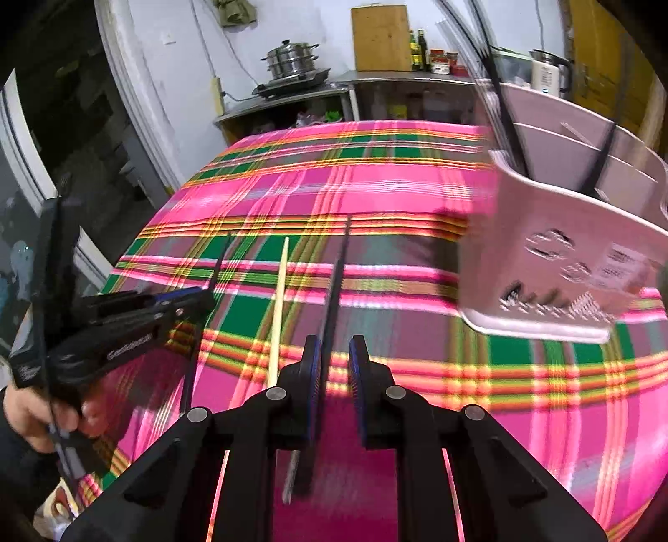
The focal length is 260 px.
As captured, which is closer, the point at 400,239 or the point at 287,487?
the point at 287,487

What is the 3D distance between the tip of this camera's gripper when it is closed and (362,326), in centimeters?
4.8

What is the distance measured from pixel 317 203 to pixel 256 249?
0.280ft

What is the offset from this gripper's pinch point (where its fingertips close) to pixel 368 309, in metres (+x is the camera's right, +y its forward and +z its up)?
(0.024, 0.051, 0.016)

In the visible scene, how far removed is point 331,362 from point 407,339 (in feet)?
0.17

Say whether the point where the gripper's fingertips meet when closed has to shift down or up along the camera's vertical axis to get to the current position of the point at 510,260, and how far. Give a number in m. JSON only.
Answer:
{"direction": "up", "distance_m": 0.046}

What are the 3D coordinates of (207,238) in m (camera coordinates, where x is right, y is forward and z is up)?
(-0.151, 0.283, 0.051)

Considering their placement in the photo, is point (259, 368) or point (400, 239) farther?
point (400, 239)

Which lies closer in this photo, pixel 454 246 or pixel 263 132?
pixel 454 246

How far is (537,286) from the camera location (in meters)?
0.11

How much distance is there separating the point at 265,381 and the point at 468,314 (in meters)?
0.14

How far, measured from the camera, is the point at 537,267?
102 millimetres

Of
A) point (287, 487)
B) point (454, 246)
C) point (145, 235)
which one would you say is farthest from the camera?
point (145, 235)

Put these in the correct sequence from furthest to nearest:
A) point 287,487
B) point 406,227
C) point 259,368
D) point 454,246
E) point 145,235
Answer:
1. point 145,235
2. point 406,227
3. point 454,246
4. point 259,368
5. point 287,487

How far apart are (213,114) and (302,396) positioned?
4.890ft

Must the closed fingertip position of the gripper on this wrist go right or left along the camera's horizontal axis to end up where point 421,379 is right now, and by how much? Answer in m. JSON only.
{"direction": "right", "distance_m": 0.053}

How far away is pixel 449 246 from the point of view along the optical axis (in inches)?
7.92

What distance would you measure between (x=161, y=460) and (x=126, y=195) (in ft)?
12.04

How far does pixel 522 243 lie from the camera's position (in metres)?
0.10

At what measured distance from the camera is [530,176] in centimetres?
10.1

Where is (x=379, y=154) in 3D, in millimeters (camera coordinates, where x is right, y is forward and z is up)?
(66, 330, 179)

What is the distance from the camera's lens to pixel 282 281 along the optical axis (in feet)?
0.70

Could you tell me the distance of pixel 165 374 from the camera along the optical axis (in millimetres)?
175

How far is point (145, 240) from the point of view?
1.070ft

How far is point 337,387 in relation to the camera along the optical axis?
149 mm

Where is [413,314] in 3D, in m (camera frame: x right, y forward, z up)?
(0.055, 0.170, -0.024)

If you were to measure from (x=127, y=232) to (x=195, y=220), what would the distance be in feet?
8.46
